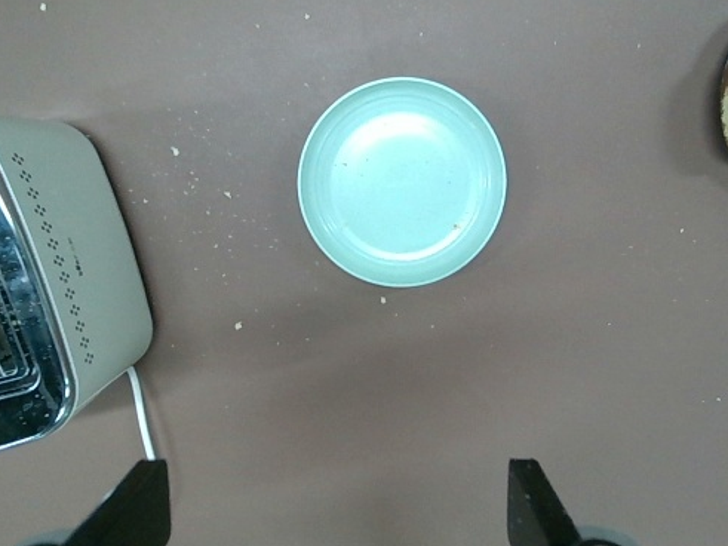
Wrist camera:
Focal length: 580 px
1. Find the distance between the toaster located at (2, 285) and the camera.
In this image, the depth of the toaster located at (2, 285) is roughly 403 mm.
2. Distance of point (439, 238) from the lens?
In this image, the depth of point (439, 238) is roughly 569 mm.
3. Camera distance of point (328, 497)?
The estimated depth of point (328, 497) from the camera is 635 mm.
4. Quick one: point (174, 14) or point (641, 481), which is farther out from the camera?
Of point (641, 481) and point (174, 14), the one with the larger depth is point (641, 481).
